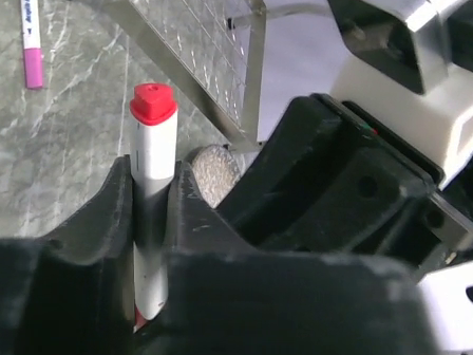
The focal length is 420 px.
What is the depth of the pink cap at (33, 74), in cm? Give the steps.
True size ≈ 3.0 cm
Opposite edges: (33, 49), (33, 88)
Size in the image = 88 - 49 = 39 px
Depth = focal length * true size / size in the image = 420 * 3.0 / 39 = 32.3 cm
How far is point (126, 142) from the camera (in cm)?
42.8
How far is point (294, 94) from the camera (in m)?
0.80
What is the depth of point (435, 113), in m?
0.14
